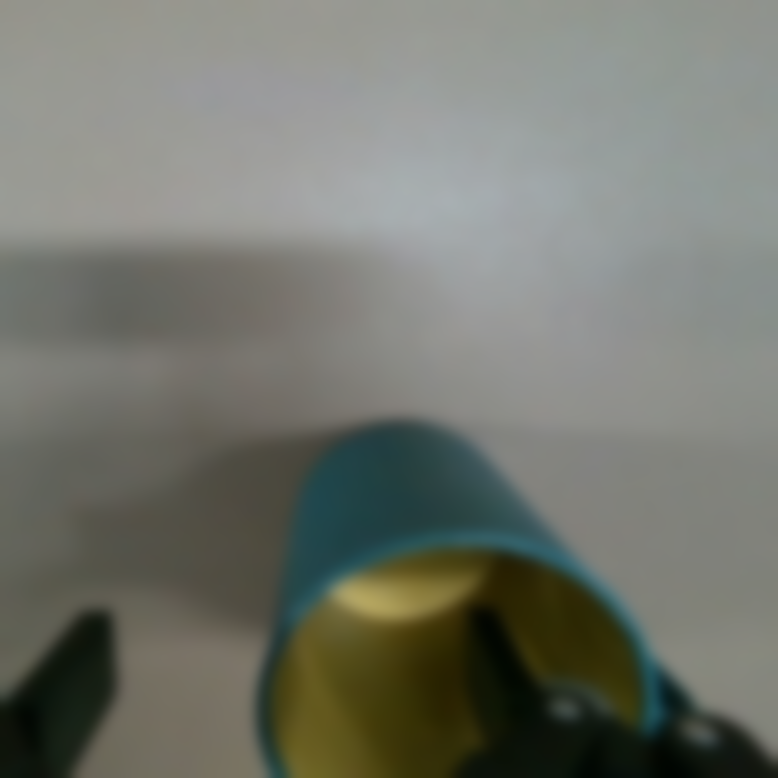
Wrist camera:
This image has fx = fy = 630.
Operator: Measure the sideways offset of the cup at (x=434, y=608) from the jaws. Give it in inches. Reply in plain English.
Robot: The arm's lateral step to align the jaws with the cup at (x=434, y=608) is 1.9 inches to the right.
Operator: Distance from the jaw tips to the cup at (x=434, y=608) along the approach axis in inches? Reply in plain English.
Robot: For the fingertips to be even with the cup at (x=434, y=608), the arm must advance 2.4 inches.
